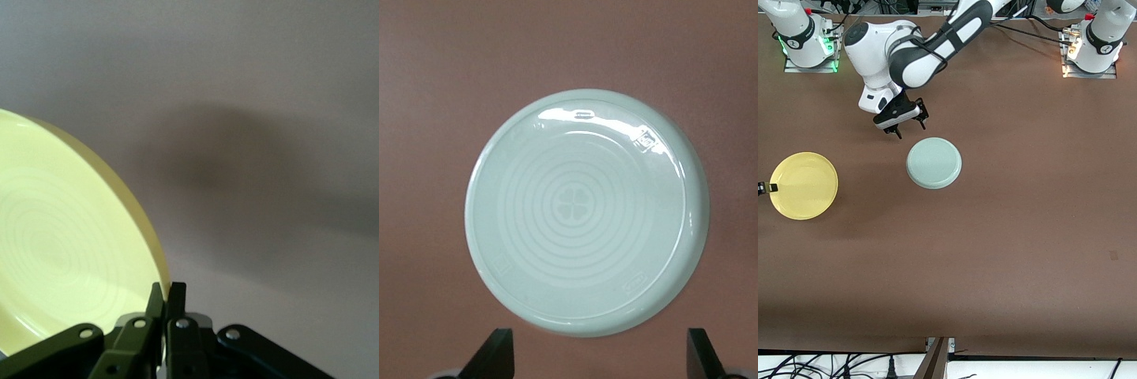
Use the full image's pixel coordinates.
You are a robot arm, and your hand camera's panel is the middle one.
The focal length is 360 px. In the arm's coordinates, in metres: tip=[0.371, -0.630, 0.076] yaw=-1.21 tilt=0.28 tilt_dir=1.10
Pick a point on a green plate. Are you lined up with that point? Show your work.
Green plate: at (587, 213)
Going straight down, the gripper lands at: (626, 314)
Offset right in the picture ~ -0.025 m
Offset up in the picture ~ 0.066 m
Picture right, in the arm's axes = (cos(yaw), sin(yaw)) = (cos(-1.21), sin(-1.21)) = (0.353, -0.936)
Picture up, in the arm's axes = (-sin(yaw), cos(yaw)) = (0.936, 0.353)
Move = offset right * picture right + offset up * picture up = -0.025 * (0.353, -0.936) + 0.066 * (0.936, 0.353) = (0.053, 0.047) m
Goal = tip + move = (0.371, -0.630) + (0.053, 0.047) = (0.424, -0.583) m
Distance to move = sqrt(0.053**2 + 0.047**2) = 0.071 m
Lined up (within 0.02 m)? 0.071 >= 0.02, so no
